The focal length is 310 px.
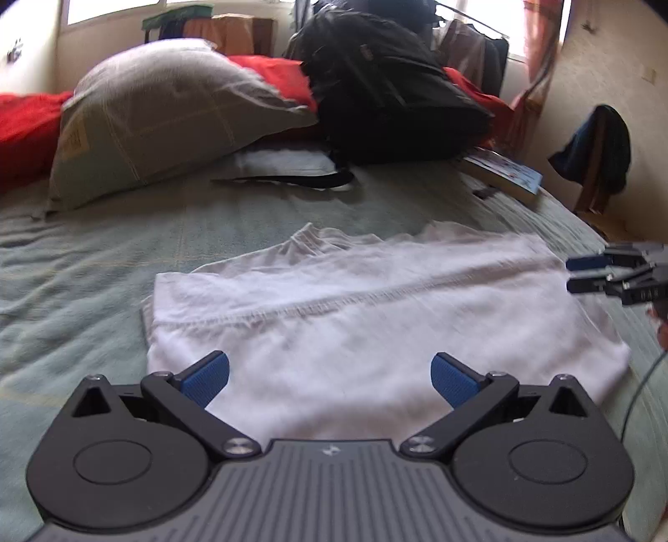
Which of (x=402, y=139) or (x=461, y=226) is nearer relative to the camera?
(x=461, y=226)

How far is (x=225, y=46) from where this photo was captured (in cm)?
114.4

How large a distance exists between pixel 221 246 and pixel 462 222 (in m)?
0.317

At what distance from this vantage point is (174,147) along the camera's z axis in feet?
1.251

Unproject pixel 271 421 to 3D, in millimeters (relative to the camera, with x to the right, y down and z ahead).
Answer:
(-34, 81, 164)

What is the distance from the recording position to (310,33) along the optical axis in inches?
19.06

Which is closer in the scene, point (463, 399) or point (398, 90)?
point (463, 399)

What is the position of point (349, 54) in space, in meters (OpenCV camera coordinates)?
(0.031, -0.385, 0.426)

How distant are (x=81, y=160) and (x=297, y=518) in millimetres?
501

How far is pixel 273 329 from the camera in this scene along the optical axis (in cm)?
22.2

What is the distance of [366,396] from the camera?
7.31 inches

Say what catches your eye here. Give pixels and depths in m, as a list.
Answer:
- green bedsheet (83, 271): 0.240 m

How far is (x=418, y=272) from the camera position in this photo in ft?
0.957

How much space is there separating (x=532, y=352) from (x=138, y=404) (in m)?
0.282

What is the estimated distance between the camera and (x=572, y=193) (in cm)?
120.1

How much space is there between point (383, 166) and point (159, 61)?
47.3 cm

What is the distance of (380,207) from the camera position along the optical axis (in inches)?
15.86

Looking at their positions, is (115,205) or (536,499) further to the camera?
(115,205)
